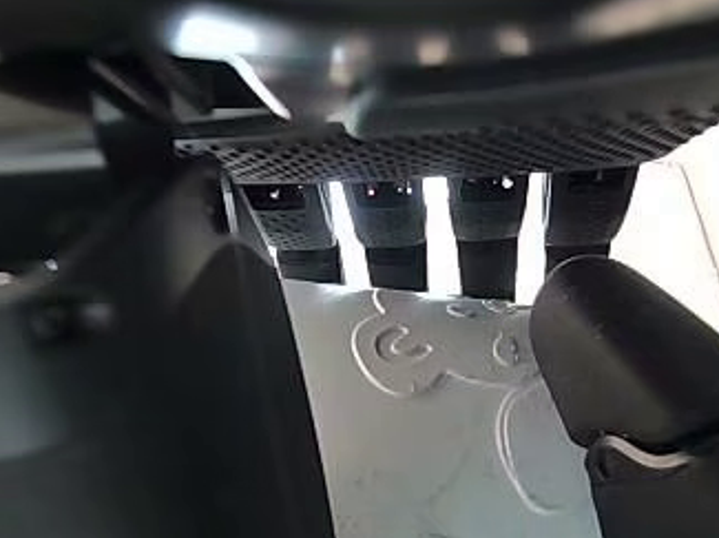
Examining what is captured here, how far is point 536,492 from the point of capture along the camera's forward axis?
85 millimetres

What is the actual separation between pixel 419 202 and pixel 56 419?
3.88 inches

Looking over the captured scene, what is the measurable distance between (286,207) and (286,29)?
73mm

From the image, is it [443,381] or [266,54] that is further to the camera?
[443,381]

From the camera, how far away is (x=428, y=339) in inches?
3.82

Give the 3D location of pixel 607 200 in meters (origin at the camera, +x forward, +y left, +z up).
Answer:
(0.112, -0.042, 0.012)

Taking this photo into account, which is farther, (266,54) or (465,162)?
(465,162)

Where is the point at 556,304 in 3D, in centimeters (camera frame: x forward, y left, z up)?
(8.8, -2.6, -0.5)

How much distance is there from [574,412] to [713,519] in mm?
23

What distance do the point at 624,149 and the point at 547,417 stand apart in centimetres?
3.8

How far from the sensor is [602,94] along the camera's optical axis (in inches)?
2.14

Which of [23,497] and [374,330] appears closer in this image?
[23,497]

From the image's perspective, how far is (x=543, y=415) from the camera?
91 millimetres

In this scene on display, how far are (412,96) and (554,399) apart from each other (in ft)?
0.165

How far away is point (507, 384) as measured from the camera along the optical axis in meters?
0.093

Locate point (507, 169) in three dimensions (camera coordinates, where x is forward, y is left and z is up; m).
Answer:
(0.086, -0.019, 0.013)

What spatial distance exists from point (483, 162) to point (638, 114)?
0.025 m

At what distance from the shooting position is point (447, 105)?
0.056 metres

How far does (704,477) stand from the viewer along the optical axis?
0.064 m

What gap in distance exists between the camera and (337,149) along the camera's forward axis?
0.263 feet

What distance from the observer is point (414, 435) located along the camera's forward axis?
8.9cm
